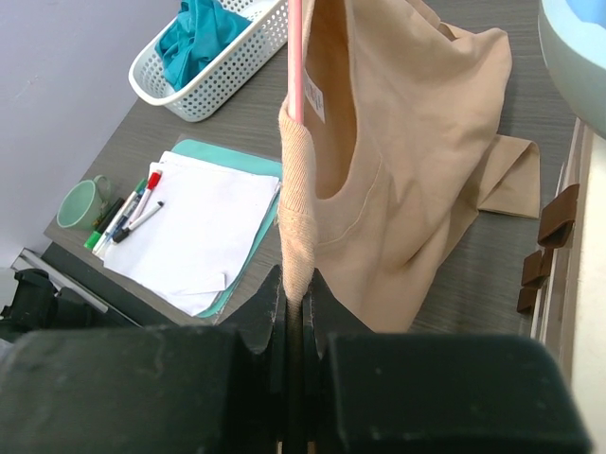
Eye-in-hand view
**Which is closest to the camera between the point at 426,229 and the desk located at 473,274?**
The point at 426,229

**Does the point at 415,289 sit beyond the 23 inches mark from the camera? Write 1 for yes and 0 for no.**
0

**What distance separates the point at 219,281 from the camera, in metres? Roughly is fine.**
0.50 metres

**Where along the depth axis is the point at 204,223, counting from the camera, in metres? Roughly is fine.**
0.57 metres

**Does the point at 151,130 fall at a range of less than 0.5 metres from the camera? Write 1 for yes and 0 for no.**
0

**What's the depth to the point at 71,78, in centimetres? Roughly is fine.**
75 centimetres

